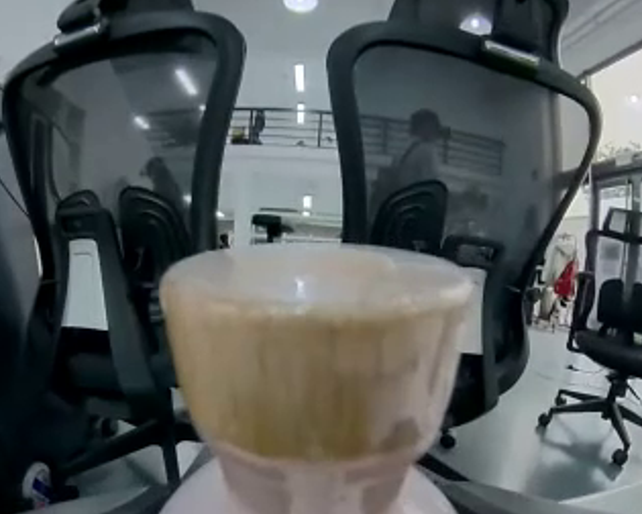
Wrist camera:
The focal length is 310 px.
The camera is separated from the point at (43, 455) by 510 millimeters.
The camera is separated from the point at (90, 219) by 445 millimeters.
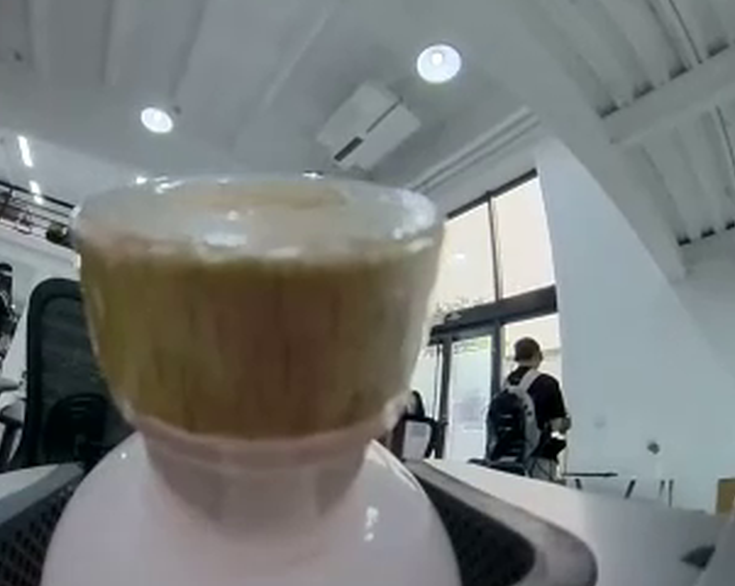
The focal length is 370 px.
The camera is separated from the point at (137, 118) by 4671 millimeters.
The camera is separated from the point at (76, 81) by 3937 millimeters.
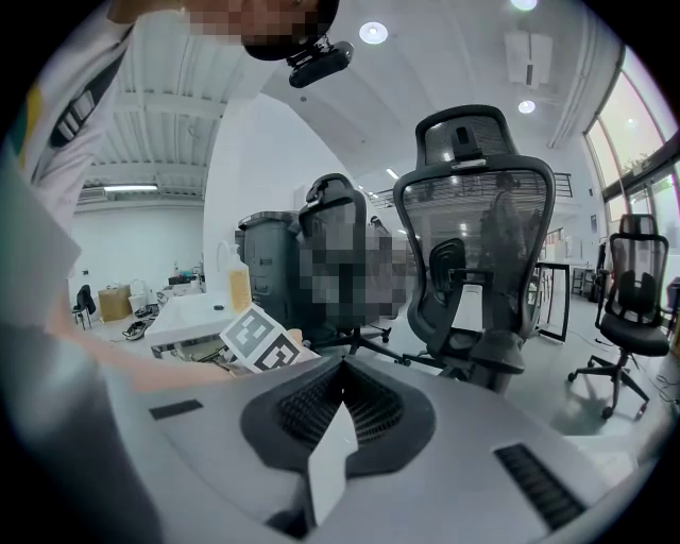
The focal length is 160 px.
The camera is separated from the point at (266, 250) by 1003 millimeters.
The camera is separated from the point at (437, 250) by 522 millimeters.
